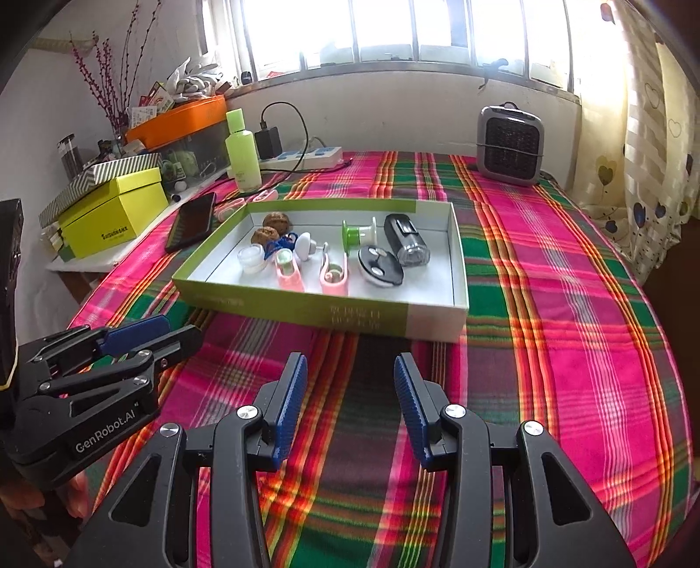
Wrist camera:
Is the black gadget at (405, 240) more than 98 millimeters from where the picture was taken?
yes
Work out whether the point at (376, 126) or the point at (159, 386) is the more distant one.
the point at (376, 126)
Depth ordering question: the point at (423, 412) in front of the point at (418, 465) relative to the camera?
yes
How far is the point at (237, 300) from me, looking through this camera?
198 millimeters
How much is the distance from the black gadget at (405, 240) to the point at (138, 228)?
496 millimeters
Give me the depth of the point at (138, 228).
397 millimeters
